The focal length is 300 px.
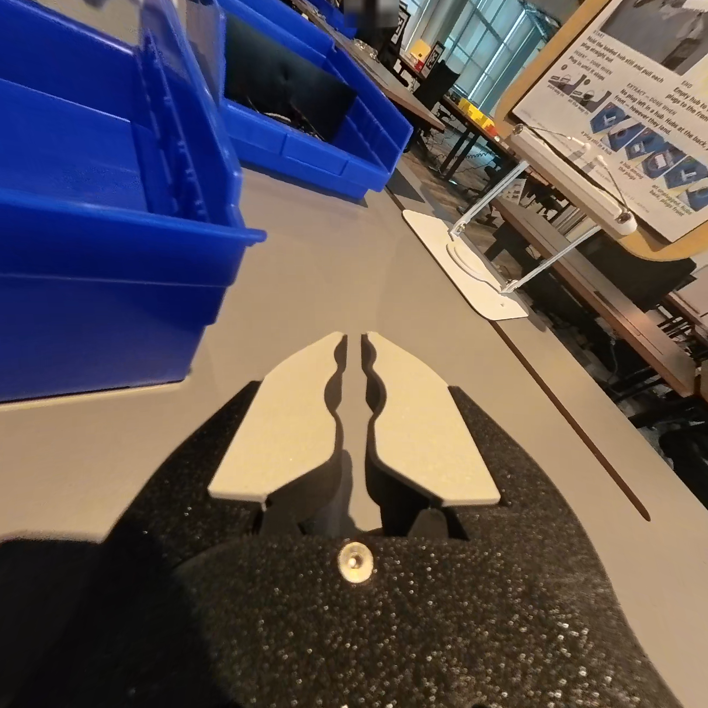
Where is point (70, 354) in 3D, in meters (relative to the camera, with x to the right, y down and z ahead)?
(-0.102, 0.000, 0.107)

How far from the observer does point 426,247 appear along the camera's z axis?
43.3cm

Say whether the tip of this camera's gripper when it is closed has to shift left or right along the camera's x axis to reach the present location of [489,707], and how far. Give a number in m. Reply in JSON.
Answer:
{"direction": "right", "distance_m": 0.017}

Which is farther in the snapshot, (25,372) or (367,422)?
(367,422)

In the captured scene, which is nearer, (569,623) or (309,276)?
(569,623)

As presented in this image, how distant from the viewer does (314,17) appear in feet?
7.56

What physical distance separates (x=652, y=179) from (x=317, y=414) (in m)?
0.49

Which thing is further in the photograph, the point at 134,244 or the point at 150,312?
the point at 150,312

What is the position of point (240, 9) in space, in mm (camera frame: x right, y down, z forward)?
(-154, -470, 405)

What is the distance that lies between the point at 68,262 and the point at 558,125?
1.819ft

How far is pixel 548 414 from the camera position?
0.33 m

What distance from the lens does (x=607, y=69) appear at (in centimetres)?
36.7

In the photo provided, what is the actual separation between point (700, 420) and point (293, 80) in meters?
1.83

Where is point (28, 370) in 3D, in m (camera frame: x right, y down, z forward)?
(-0.115, 0.006, 0.105)

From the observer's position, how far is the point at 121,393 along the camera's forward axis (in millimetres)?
140

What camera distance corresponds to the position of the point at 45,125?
0.683ft

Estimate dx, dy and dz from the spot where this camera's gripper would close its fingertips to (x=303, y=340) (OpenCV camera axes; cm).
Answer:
(-3.6, 0.1, 7.2)

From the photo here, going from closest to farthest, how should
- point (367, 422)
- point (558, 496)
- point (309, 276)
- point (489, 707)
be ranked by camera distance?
point (489, 707)
point (558, 496)
point (367, 422)
point (309, 276)

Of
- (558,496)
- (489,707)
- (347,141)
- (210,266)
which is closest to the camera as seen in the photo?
(489,707)

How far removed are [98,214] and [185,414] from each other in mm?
102

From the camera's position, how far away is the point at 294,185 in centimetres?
34.7

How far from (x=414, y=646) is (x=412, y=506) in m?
0.03

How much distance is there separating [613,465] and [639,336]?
133.1 cm

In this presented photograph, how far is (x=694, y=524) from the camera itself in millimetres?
347

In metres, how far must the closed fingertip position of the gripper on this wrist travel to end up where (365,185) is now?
0.32

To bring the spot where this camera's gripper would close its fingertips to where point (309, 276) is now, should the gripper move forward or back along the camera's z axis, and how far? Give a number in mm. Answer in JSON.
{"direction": "forward", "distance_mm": 119}

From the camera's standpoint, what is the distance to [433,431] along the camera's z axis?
0.08m
